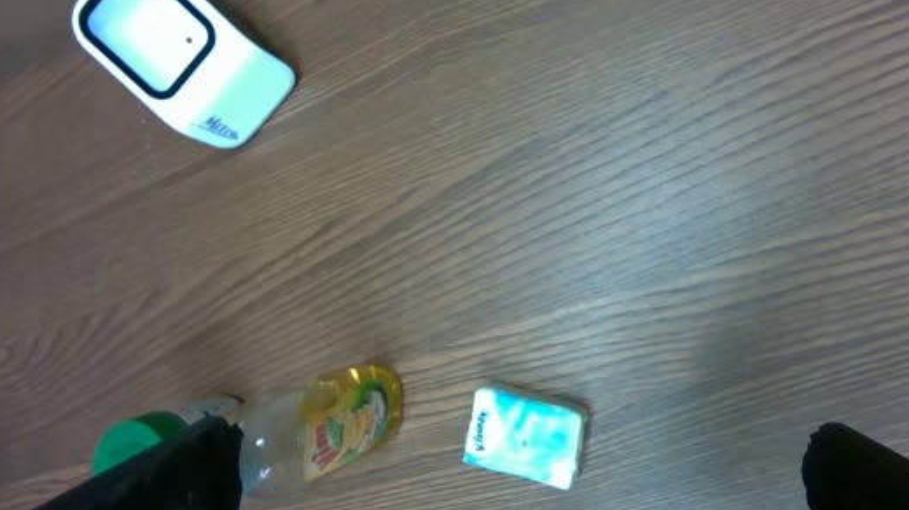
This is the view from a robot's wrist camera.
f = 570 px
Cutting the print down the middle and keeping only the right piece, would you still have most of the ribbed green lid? No.
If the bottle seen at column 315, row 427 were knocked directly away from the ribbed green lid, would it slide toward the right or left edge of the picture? Right.
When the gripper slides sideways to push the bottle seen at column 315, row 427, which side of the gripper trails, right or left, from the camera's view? Right.
